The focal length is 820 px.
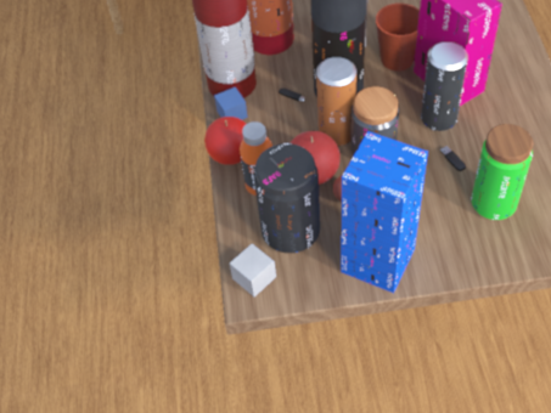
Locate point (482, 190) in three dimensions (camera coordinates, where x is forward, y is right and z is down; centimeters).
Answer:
(106.0, 26.8, -2.1)

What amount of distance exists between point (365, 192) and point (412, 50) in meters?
0.414

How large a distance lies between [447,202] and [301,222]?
0.734 ft

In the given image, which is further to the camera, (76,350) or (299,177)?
(76,350)

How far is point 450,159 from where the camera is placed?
115.2 centimetres

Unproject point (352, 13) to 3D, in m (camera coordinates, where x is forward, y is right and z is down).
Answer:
(1.089, 0.102, -0.257)

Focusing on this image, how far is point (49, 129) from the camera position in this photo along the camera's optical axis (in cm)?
231.9

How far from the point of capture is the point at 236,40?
115.8 centimetres

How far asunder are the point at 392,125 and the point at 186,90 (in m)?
1.358

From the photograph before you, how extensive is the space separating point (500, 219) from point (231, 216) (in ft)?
1.188

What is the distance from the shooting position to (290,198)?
38.84 inches

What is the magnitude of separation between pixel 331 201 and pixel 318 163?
6.4cm

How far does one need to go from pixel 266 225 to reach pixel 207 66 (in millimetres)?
295

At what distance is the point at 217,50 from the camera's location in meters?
1.167

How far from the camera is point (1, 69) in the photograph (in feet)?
8.098

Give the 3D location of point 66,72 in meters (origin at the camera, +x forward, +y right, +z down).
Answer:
(2.446, -0.619, -0.398)

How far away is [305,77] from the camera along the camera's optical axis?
4.177ft

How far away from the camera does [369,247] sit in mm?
986

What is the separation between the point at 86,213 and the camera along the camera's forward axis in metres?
2.143
